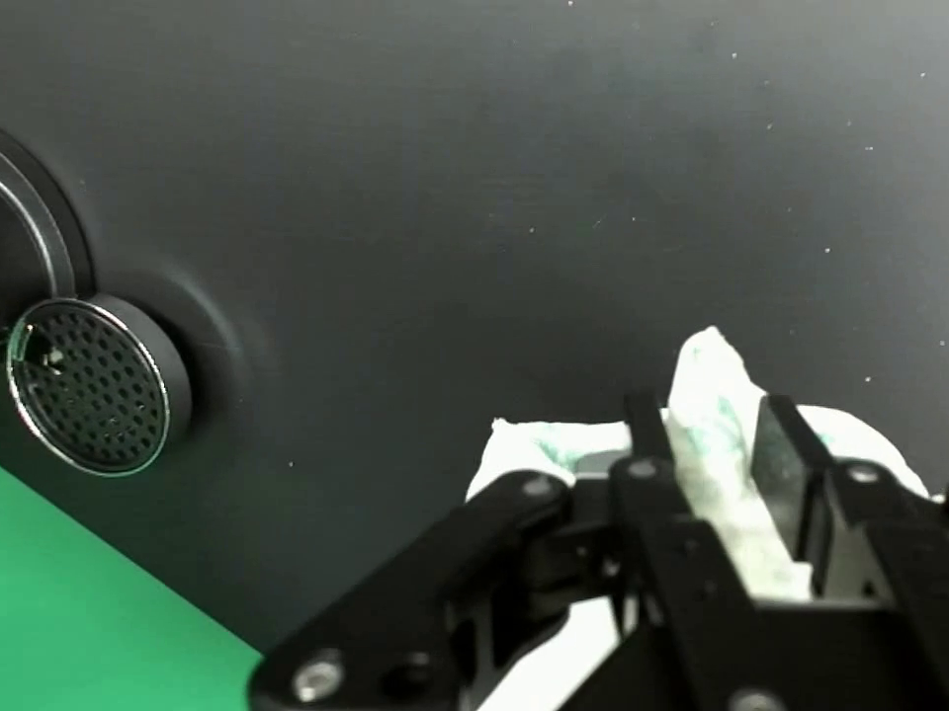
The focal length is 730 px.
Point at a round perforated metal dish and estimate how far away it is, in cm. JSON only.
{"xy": [97, 385], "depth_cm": 34.6}
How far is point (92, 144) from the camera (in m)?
0.34
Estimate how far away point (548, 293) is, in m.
0.32
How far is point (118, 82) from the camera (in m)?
0.33
